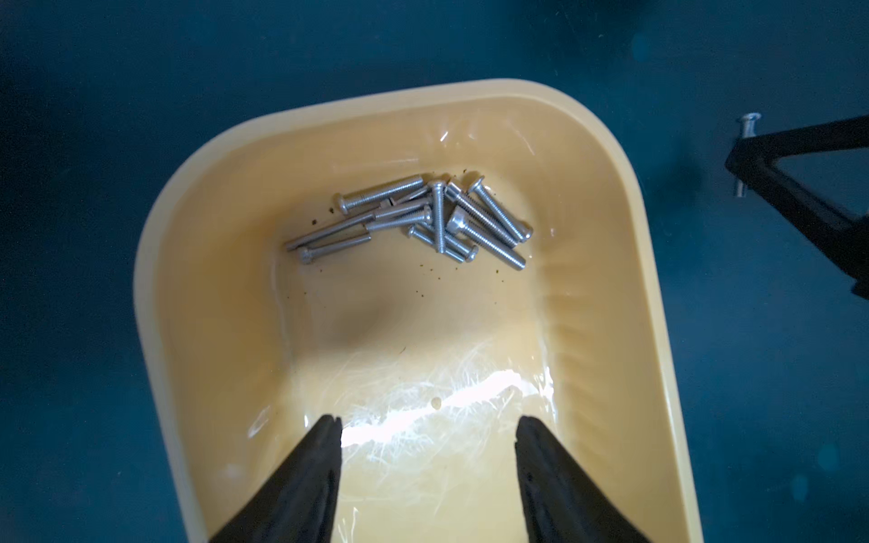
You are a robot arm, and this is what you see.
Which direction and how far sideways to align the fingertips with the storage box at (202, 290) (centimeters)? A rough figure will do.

The left/right displacement of the storage box at (202, 290) relative to the tool tip is 8 centimeters left.

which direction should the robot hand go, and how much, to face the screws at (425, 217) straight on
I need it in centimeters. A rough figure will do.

Lining up the fingers on the screws at (425, 217) means moving them 0 centimeters left and 4 centimeters up.

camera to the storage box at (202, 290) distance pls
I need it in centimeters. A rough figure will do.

As far as I can tell, the storage box at (202, 290) is 10 centimeters from the camera.

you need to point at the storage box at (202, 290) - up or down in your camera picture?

Aiming the end effector at the storage box at (202, 290) requires, in the camera image, a move up.

